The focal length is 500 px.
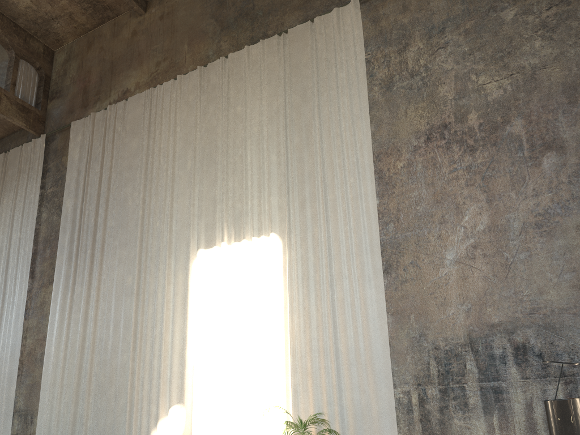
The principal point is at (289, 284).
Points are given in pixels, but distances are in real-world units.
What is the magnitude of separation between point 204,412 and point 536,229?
19.6ft

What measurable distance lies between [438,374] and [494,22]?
565 centimetres

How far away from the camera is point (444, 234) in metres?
7.52

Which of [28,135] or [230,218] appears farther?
[28,135]

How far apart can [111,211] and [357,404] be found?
7.01 m

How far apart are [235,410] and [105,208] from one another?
18.7ft

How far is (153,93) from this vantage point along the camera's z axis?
11.3 meters

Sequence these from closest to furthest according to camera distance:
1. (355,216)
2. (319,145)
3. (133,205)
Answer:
(355,216) → (319,145) → (133,205)

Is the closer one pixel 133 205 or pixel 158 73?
pixel 133 205

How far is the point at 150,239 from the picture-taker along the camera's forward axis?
10273 mm

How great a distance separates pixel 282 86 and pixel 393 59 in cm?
209

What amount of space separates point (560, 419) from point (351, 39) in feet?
24.7

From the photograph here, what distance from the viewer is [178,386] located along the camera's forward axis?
9.01 metres

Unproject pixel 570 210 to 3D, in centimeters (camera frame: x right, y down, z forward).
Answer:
(381, -101, 677)

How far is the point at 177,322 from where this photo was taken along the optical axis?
9.34 m

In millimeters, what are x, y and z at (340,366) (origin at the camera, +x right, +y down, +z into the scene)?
(779, 1259, 7647)

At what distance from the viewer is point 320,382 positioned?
7.72m

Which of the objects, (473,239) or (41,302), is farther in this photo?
(41,302)

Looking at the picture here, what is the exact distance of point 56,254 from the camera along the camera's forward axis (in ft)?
38.9

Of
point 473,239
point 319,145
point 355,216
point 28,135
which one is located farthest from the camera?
point 28,135

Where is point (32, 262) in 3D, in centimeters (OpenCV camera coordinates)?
(-632, -55, 1222)

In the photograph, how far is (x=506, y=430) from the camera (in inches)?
256

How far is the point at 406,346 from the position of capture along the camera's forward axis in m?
7.39
